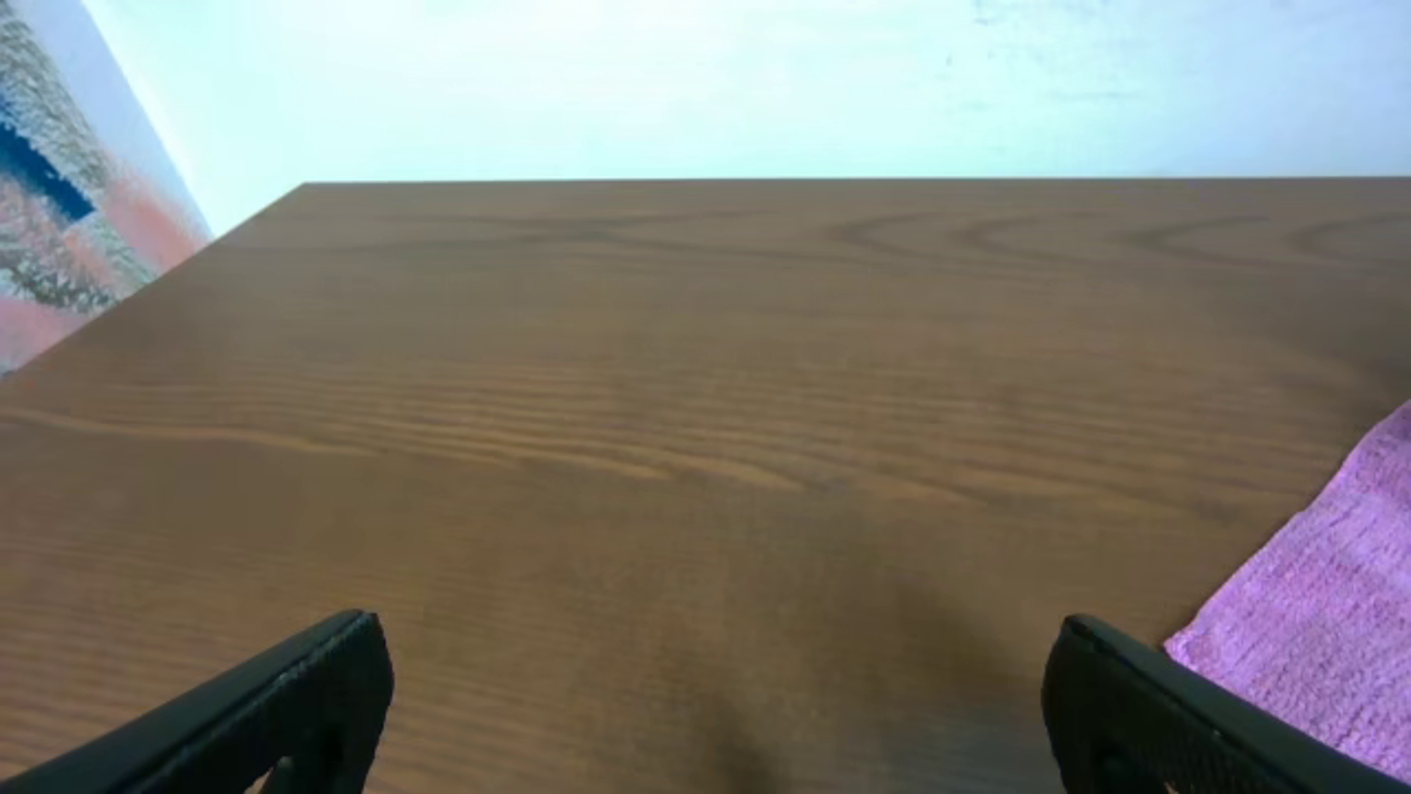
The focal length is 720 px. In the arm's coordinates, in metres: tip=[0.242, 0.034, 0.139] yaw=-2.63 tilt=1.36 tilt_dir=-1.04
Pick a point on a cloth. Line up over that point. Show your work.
Cloth: pixel (1295, 638)
Going straight down, the gripper lands: below the picture
Gap right in the picture ≈ 0.195 m
Gap up in the picture ≈ 0.090 m
Picture right, in the arm's axes = (cos(yaw), sin(yaw)) = (cos(-2.63), sin(-2.63)) = (-0.872, -0.490)
Picture up, in the arm's axes = (-sin(yaw), cos(yaw)) = (0.490, -0.872)
Move = gap right × picture right + gap up × picture up = 0.195 × (-0.872, -0.490) + 0.090 × (0.490, -0.872) = (-0.126, -0.174) m
New position = tip + move = (0.242, 0.034) + (-0.126, -0.174) = (0.116, -0.140) m
Distance to move = √((-0.126)² + (-0.174)²) = 0.215 m
Already lined up (within 0.02 m)? 0.215 ≥ 0.02, so no
